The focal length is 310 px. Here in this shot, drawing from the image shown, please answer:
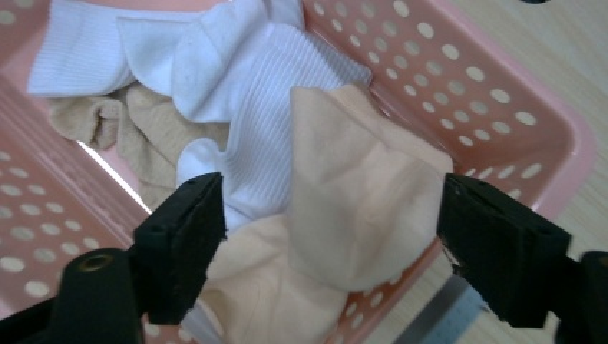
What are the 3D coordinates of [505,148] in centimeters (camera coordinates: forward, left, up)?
(16.1, -10.5, 1.2)

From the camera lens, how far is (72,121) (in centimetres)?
19.4

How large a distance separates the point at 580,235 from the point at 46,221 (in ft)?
1.061

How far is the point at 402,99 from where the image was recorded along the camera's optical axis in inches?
7.84

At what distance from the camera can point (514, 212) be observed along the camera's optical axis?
0.070m

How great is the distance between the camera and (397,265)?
160 mm

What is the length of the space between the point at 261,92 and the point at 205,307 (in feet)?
0.403

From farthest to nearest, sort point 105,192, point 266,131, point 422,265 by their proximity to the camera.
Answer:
1. point 105,192
2. point 266,131
3. point 422,265

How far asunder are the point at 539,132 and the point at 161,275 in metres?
0.158

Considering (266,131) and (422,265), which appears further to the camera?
(266,131)

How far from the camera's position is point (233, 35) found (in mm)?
178

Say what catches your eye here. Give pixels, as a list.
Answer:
- peach sock (359,208)

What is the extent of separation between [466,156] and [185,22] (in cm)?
18.7

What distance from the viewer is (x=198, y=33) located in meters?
0.173

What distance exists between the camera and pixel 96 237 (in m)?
0.185

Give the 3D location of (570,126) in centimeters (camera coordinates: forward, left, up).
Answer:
(12.5, -10.8, 1.8)

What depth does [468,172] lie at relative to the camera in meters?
0.188

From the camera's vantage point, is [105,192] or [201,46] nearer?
[201,46]
